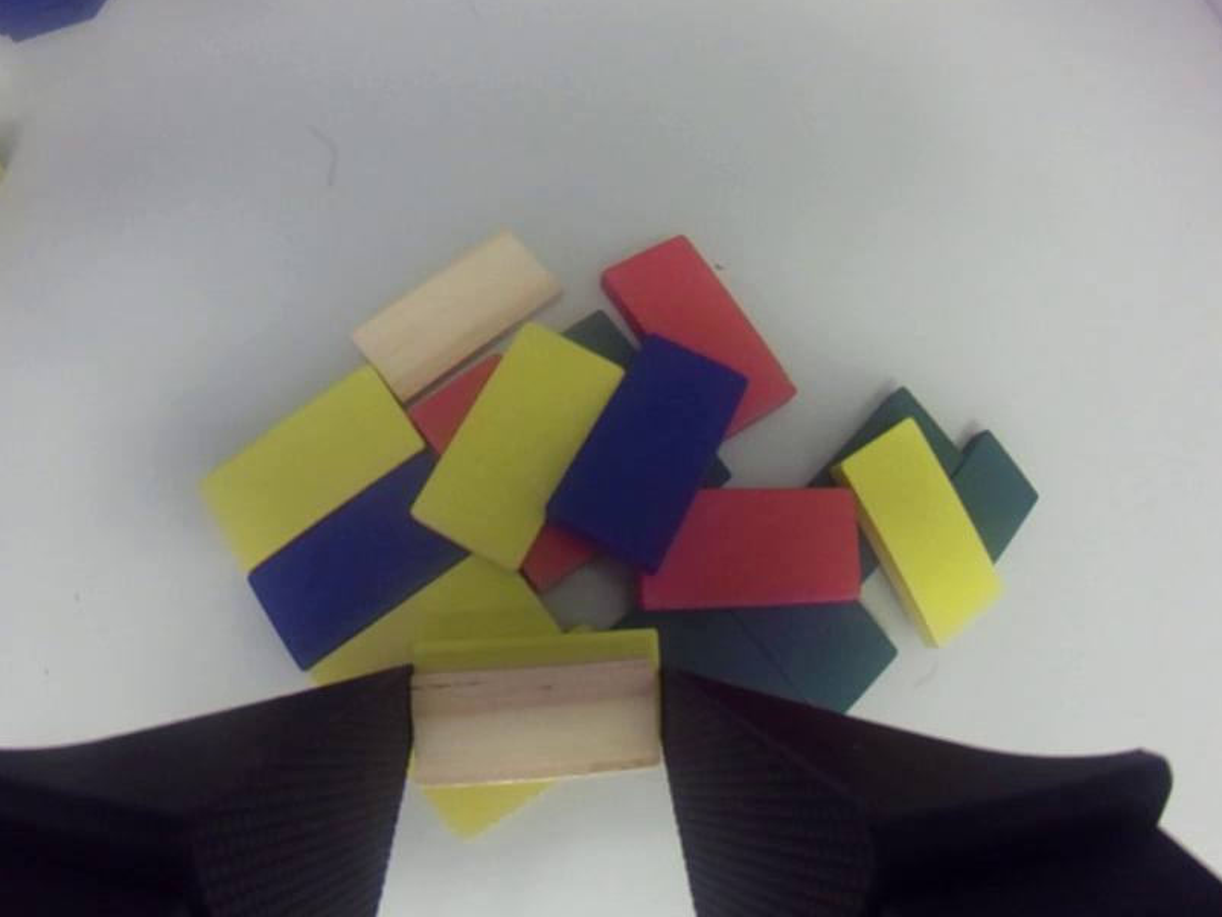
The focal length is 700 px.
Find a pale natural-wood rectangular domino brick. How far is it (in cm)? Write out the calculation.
Location: (494, 285)
Endpoints: (376, 369), (533, 258)
Size in pixels = √((533 − 376)² + (369 − 258)²) = 192 px
True size ≈ 3.9 cm
Distance from the camera = focal length × true size / size in pixels = 700 × 3.9 / 192 = 14.2 cm
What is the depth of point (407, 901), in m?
0.12
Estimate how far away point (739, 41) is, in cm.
16.0
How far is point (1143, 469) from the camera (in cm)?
14.0
